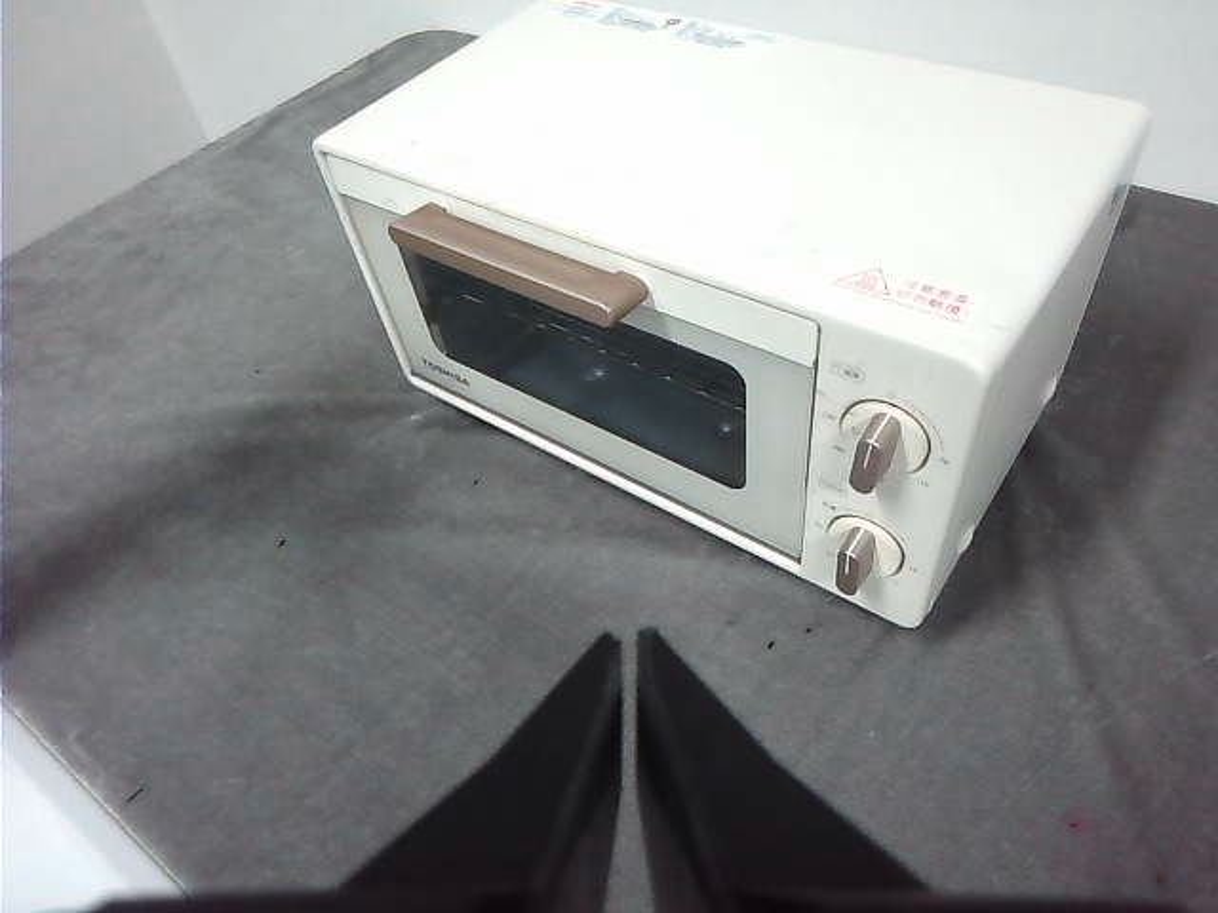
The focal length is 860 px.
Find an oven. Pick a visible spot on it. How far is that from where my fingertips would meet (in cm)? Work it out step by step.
Where the fingertips would meet: pixel (631, 659), depth ≈ 12.3 cm
Oven: pixel (743, 286), depth ≈ 34.1 cm
Forward = object depth − fingertip depth = 34.1 − 12.3 = 21.8 cm
Right of the fingertips ≈ 4.6 cm
Down from the fingertips ≈ -9.6 cm
Straight-line distance = √(forward² + right² + down²) = √(21.8² + 4.6² + (-9.6)²) = 24.3 cm
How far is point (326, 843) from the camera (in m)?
0.410
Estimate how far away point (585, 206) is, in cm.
38.6
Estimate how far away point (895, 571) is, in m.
0.395
